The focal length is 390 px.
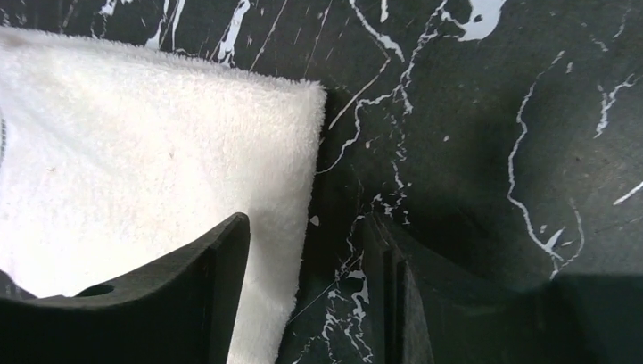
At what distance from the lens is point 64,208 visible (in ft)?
0.715

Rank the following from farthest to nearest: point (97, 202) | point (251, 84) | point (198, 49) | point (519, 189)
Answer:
point (97, 202) → point (198, 49) → point (251, 84) → point (519, 189)

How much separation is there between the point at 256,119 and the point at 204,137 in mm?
29

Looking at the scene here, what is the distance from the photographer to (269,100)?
0.149 metres

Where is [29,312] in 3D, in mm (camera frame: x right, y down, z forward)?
(-30, 14, 41)

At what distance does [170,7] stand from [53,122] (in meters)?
0.090

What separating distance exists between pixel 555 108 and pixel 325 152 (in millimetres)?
84

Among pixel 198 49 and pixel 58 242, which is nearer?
pixel 198 49

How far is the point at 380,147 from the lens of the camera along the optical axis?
5.89 inches

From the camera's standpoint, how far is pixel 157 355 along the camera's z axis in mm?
65

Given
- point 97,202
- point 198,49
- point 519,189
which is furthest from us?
point 97,202

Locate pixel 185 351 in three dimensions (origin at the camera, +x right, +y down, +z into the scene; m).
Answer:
(-0.027, 0.034, 0.078)

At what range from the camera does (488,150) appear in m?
0.133

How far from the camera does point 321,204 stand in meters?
0.163

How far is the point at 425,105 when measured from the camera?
0.141 meters

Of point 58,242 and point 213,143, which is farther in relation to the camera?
point 58,242

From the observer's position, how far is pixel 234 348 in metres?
0.178

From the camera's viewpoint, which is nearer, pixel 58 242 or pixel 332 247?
pixel 332 247

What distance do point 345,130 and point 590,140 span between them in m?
0.084

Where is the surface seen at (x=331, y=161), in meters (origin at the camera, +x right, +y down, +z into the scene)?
(0.004, -0.008, 0.159)

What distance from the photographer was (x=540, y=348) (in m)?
0.039

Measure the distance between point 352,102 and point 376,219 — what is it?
0.049 m

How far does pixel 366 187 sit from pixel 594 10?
0.094 meters
